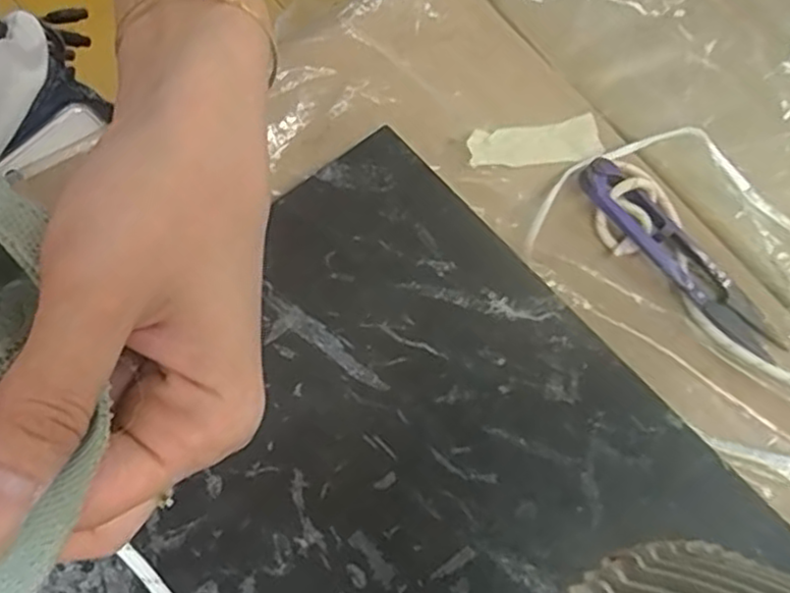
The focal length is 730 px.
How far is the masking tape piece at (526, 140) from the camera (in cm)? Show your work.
Endpoints: (469, 153), (598, 134)
True size: about 5.8 cm
Size in the image = sqrt((598 - 469)^2 + (153 - 134)^2) = 130 px
Depth = focal length * true size / size in the image = 730 * 5.8 / 130 = 32.6 cm
